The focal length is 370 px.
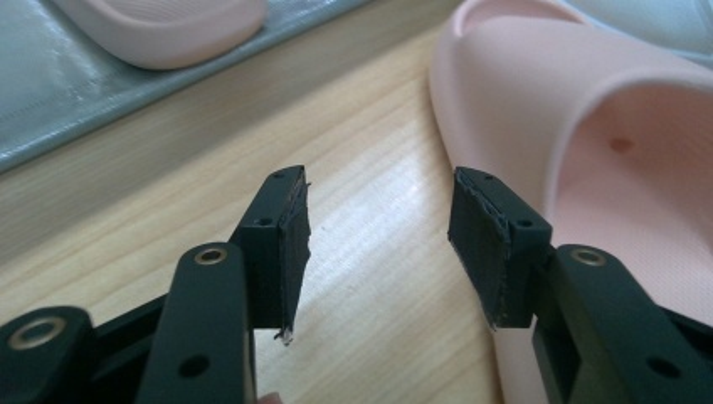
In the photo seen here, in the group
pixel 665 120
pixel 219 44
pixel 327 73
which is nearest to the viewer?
pixel 665 120

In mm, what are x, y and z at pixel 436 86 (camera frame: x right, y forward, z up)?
(42, 191, 61)

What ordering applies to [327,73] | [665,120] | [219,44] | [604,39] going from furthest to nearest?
[327,73], [219,44], [665,120], [604,39]

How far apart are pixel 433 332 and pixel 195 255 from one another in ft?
0.344

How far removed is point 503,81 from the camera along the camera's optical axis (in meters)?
0.145

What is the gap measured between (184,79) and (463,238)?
0.554 feet

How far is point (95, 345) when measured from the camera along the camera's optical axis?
60 mm

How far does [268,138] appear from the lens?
0.186m

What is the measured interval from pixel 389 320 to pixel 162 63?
0.163m

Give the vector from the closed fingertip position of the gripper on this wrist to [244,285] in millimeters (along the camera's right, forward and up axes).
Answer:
(-25, -40, -20)

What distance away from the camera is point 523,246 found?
7.8cm

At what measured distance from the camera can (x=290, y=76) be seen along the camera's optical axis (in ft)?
0.683

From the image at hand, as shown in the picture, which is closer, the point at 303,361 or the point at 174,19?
the point at 303,361

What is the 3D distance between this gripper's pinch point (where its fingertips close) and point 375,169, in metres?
0.076

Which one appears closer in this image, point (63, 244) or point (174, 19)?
point (63, 244)

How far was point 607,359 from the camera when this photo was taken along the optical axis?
0.052m

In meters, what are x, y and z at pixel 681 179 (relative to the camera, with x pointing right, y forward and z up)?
(0.137, 0.153, 0.010)

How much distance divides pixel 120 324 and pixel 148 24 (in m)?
0.157

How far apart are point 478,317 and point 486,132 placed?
78 millimetres

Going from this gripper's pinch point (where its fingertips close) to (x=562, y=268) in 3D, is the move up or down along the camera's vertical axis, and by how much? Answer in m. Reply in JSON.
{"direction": "down", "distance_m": 0.018}

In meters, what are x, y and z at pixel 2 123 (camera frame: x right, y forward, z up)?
(-0.168, 0.172, 0.037)

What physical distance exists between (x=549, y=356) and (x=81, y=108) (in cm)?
21.7

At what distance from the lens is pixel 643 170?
0.555ft

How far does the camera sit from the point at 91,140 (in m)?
0.176

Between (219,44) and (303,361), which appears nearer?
(303,361)

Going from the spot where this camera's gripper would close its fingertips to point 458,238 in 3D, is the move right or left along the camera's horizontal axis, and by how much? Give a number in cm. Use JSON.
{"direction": "right", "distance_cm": 2.5}

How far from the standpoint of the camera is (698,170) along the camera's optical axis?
14.6cm
